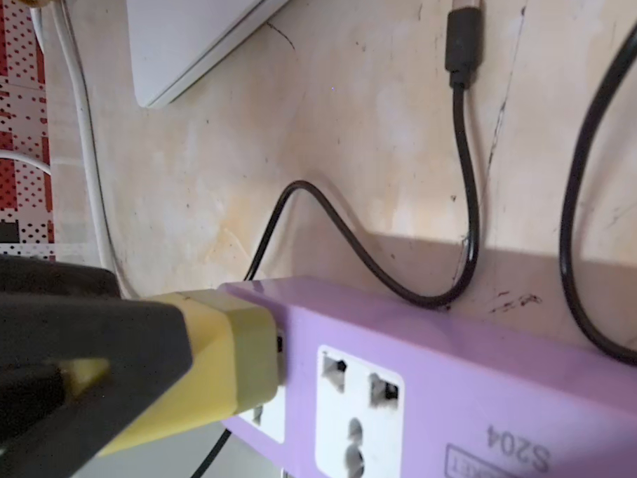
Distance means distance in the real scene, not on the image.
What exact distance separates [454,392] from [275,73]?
14.7 cm

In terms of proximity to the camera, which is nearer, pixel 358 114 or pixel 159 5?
pixel 358 114

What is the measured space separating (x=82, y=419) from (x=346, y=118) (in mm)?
108

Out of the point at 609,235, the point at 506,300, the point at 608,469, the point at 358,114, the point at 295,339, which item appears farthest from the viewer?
the point at 358,114

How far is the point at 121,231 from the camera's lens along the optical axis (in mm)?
355

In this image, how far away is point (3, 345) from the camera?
0.098m

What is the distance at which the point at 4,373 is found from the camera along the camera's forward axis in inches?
4.56

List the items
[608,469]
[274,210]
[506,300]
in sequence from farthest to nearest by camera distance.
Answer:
[274,210] → [506,300] → [608,469]

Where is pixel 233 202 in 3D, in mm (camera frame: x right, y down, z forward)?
(-34, -14, 232)

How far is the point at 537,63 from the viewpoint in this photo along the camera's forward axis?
10.7 cm

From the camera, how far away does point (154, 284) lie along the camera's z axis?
12.27 inches

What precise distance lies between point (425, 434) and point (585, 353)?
3.9 centimetres

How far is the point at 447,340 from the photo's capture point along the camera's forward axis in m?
0.102

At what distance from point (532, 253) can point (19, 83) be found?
0.578m

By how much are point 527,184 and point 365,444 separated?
7.2cm

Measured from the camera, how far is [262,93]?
210 millimetres

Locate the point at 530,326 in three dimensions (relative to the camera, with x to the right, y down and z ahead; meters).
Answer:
(0.052, 0.020, 0.107)

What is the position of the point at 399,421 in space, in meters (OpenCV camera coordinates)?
(0.018, 0.039, 0.103)

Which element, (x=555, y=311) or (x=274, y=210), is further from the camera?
(x=274, y=210)

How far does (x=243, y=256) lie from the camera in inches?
8.89

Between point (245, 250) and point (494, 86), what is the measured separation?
0.448ft

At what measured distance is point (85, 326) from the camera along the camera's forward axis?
0.107 meters

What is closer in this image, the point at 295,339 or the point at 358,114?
the point at 295,339
